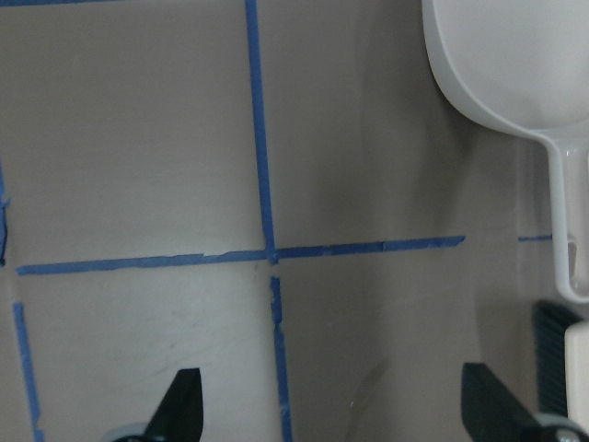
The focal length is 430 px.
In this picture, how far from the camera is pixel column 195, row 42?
14.8 in

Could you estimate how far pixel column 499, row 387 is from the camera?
5.0 in

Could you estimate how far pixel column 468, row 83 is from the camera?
15.3 in

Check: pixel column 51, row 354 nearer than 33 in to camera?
yes

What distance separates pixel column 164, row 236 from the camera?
15.5 in

